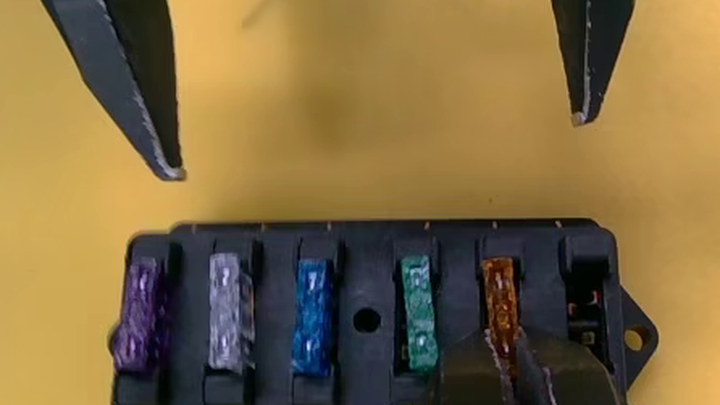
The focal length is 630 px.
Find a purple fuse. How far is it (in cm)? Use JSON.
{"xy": [142, 323], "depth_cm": 10.5}
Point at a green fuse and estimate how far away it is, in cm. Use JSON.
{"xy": [422, 342], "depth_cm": 10.6}
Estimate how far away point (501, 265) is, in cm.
10.8
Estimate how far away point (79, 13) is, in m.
0.09
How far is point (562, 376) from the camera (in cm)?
8.0
